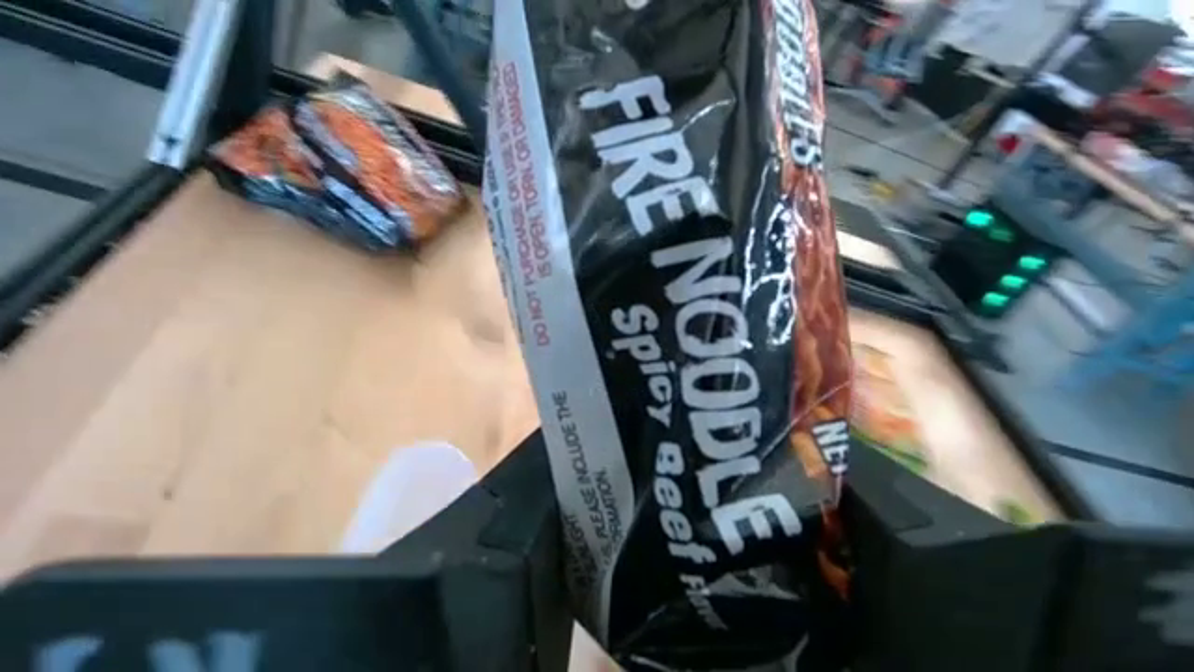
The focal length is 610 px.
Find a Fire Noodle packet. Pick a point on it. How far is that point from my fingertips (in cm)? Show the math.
Where the fingertips would meet: at (655, 435), depth ≈ 10.9 cm
Fire Noodle packet: at (657, 195), depth ≈ 6.6 cm
Ahead = object depth − fingertip depth = 6.6 − 10.9 = -4.3 cm
Right of the fingertips ≈ -0.4 cm
Down from the fingertips ≈ -3.3 cm
Straight-line distance = √(ahead² + right² + down²) = √((-4.3)² + (-0.4)² + (-3.3)²) = 5.4 cm
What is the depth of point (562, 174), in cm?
7.0
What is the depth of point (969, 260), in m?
3.21
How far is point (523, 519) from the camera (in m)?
0.07
